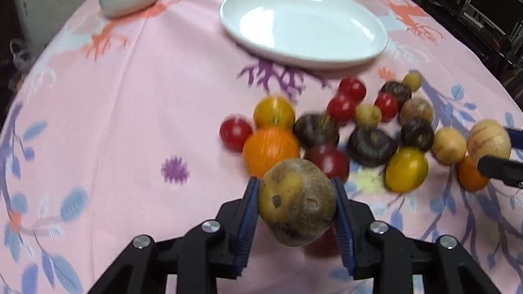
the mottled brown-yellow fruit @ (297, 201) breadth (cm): 3.5
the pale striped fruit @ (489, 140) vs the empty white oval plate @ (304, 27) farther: empty white oval plate
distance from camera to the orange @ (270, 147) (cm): 16.5
